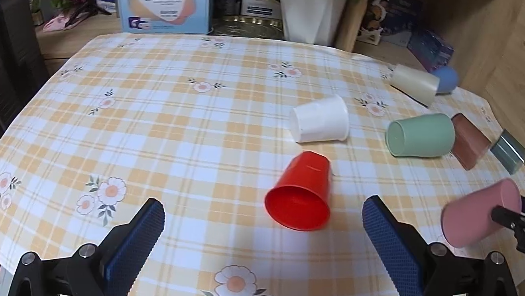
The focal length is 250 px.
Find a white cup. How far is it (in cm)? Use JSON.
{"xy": [324, 119], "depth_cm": 30.4}
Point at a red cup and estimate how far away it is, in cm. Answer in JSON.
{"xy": [297, 202], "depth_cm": 25.7}
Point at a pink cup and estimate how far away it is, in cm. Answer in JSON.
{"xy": [461, 227], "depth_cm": 21.3}
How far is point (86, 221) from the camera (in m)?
0.206
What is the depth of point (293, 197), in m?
0.257
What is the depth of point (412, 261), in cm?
6.3
